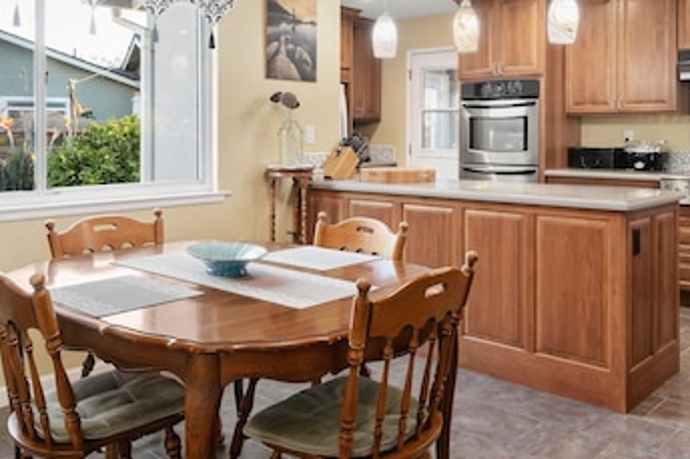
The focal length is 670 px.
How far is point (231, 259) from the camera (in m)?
2.20
